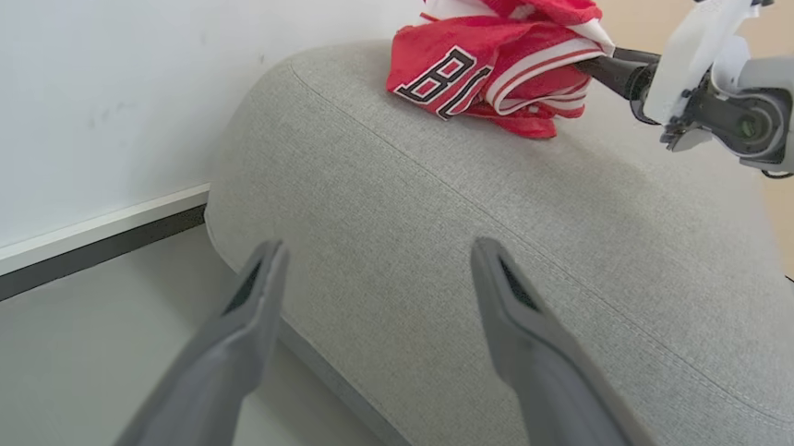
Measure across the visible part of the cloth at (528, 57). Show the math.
Actual size ≈ 14.9 cm
Edge pixels: (425, 7), (587, 86)
Size in pixels = √((587 - 425)² + (86 - 7)²) = 180 px
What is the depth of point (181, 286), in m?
0.581
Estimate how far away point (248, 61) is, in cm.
55.8
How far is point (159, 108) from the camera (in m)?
0.499
